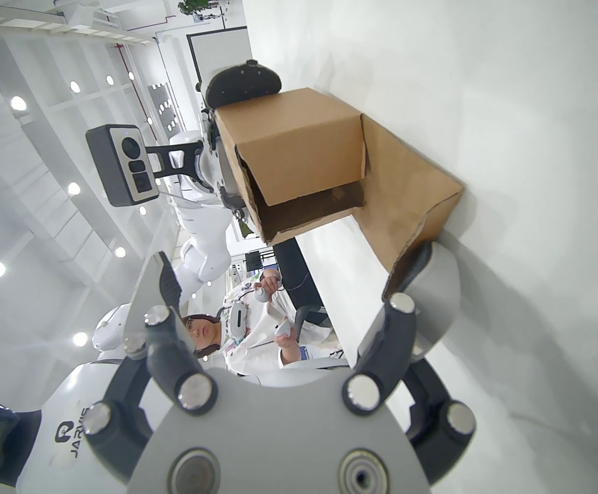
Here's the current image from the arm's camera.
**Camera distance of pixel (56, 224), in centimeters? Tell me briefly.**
Around 364.1 cm.

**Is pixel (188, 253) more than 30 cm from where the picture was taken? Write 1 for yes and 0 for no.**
1

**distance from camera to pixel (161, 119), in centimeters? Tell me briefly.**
About 622.0 cm.

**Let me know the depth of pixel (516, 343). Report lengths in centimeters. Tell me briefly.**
About 7.0 cm.

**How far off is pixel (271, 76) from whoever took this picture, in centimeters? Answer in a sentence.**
Pixel (271, 76) sits about 15.6 cm away.

